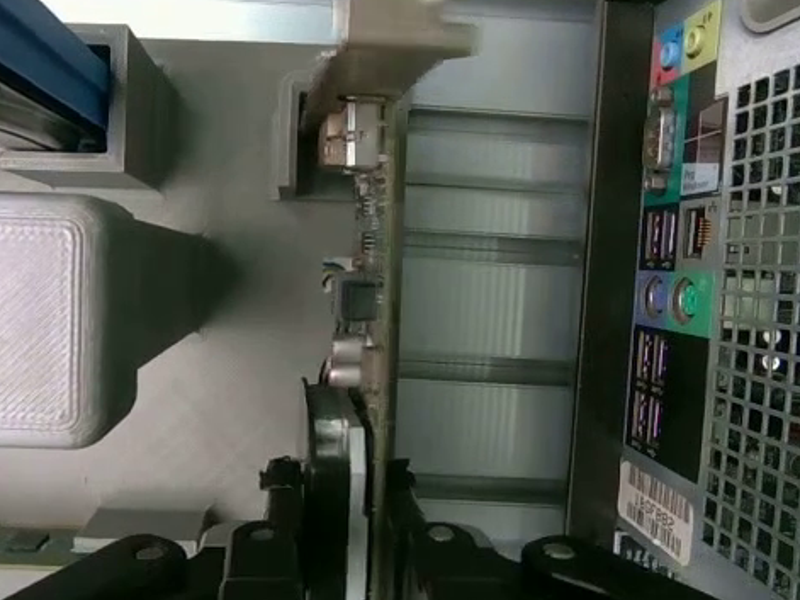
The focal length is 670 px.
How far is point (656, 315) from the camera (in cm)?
18.8
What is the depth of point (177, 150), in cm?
21.2
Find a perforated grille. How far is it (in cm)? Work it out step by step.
Location: (777, 510)
Edges: (777, 73), (777, 592)
Size in the image = 592 − 73 = 519 px
True size ≈ 11.1 cm
Depth = focal length × true size ÷ size in the image = 670 × 11.1 ÷ 519 = 14.3 cm
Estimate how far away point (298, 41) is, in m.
0.217
